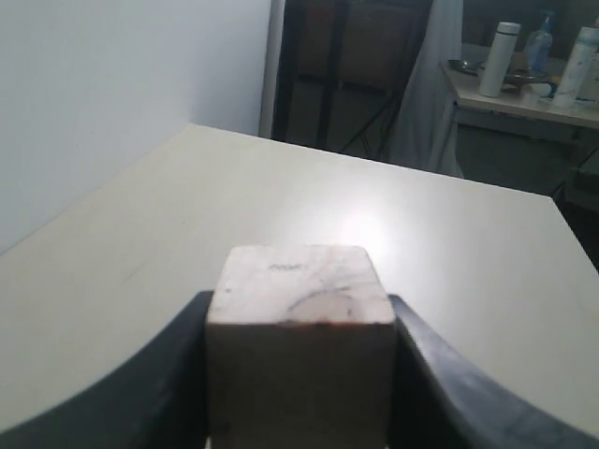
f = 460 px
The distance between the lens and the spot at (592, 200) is 1.80 metres.
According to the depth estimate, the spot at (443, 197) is 0.77 metres from the camera.
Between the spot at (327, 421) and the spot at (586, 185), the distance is 2.16 metres.
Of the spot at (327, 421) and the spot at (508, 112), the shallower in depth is the spot at (327, 421).
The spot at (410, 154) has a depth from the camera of 2.21 metres.
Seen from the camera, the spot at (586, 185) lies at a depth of 1.89 metres.
